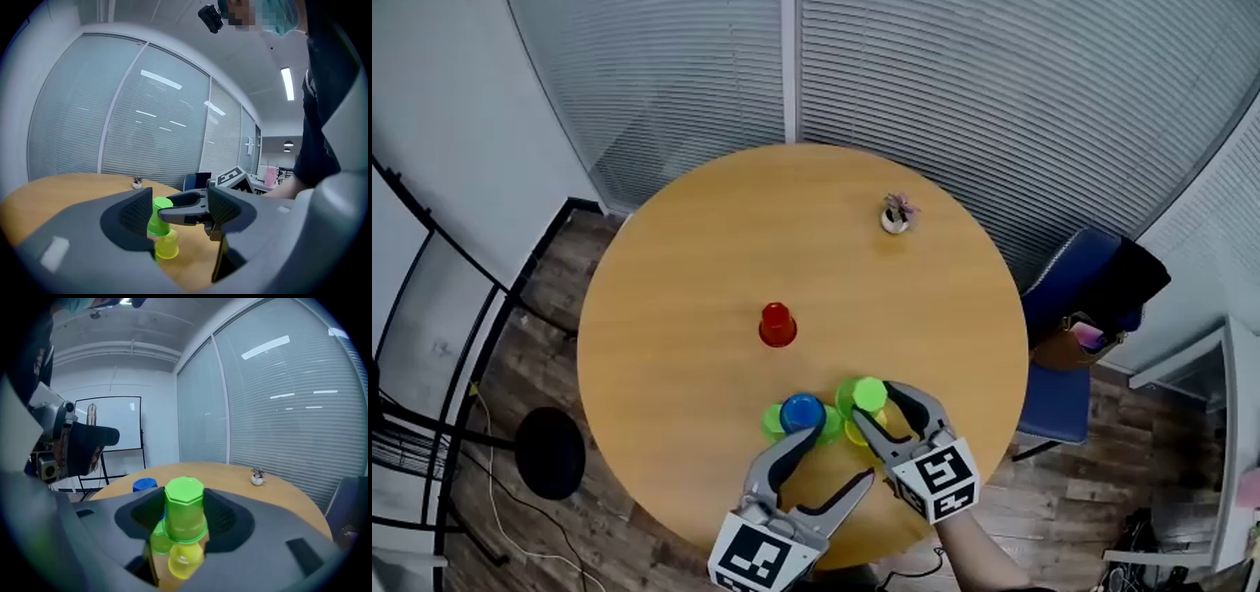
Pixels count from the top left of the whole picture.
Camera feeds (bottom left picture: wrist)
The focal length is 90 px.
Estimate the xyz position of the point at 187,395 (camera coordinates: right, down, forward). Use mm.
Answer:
(38, -795, 1281)

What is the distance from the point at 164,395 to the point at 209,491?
1.978 m

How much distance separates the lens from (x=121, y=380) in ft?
4.242

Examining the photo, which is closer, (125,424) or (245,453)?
(245,453)

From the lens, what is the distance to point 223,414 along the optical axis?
76.9cm

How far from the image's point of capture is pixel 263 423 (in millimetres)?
477

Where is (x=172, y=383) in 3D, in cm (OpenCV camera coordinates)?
(-29.7, -139.6, 171.4)

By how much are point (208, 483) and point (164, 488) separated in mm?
386

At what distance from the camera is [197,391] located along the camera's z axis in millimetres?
1079

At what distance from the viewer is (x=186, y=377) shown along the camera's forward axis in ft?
4.200

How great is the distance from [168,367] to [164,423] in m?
1.450

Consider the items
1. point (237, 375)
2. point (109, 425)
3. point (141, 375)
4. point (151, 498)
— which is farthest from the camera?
point (141, 375)

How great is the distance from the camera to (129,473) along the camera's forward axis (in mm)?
1470

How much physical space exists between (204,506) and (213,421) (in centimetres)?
90.4

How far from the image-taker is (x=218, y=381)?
2.487 feet

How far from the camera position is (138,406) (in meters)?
1.256

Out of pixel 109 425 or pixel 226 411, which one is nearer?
pixel 226 411
